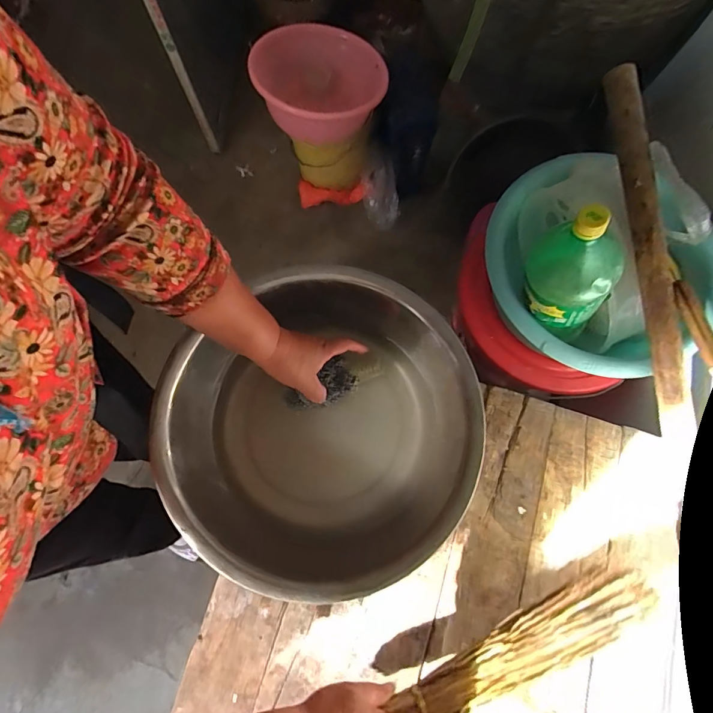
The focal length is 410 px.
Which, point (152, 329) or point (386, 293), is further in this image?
point (152, 329)

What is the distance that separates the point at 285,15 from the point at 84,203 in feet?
5.04

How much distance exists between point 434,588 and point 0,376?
0.51 meters

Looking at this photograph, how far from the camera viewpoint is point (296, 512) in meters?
0.53

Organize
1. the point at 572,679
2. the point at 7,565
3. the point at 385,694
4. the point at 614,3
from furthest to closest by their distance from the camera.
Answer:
the point at 614,3
the point at 572,679
the point at 385,694
the point at 7,565

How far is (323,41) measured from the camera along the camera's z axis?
1.18m

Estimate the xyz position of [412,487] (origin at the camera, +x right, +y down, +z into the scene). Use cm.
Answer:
(7.0, 16.5, 52.3)

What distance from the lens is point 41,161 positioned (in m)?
0.24

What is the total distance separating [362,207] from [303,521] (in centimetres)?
118.4

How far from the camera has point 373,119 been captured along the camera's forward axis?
1180 millimetres

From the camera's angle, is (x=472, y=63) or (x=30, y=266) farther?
(x=472, y=63)

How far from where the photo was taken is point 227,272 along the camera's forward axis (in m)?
0.40

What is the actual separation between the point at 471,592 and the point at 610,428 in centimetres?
29.5

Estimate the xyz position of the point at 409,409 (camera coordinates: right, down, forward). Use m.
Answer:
(0.073, 0.072, 0.571)

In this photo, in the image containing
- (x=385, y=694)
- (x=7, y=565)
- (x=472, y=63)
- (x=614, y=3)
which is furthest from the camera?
(x=472, y=63)

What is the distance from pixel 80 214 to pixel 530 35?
92.3 centimetres

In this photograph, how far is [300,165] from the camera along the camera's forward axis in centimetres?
138.9

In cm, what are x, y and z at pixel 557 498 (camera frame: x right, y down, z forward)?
(26.8, 19.0, 55.3)

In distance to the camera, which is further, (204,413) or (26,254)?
(204,413)

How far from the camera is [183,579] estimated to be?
3.761 ft

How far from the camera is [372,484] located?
0.55 m

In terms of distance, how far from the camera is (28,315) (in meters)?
0.21

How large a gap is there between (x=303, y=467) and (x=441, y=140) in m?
1.12
